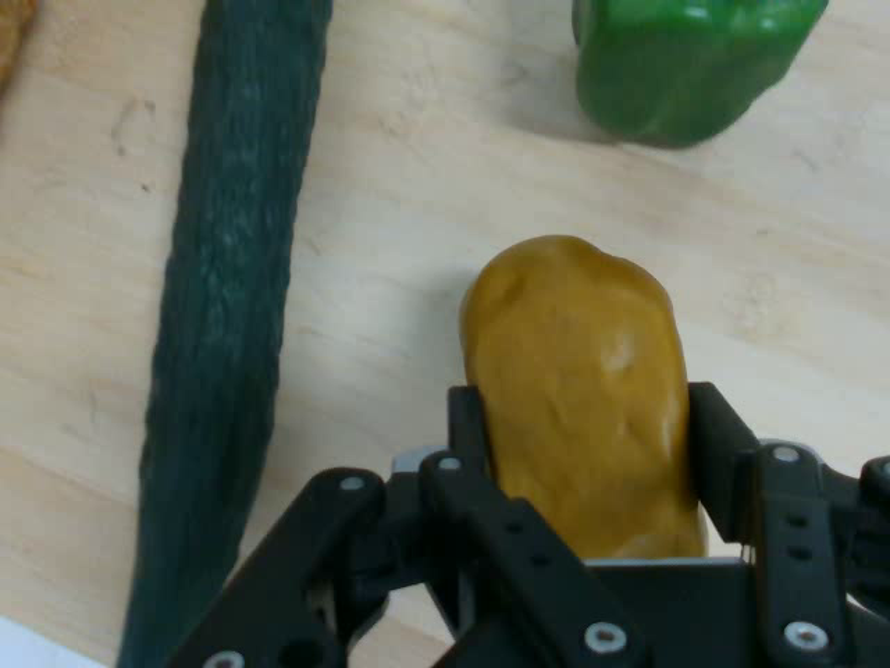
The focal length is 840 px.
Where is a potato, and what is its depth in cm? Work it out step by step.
Location: (584, 391)
Opposite edges: (486, 411), (688, 388)
Apparent size = sqrt((688 - 486)^2 + (411 - 388)^2) = 203 px
True size: about 4.4 cm
Depth = focal length * true size / apparent size = 840 * 4.4 / 203 = 18.2 cm
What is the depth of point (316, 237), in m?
0.278
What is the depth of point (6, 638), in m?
0.253
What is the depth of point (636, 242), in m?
0.275
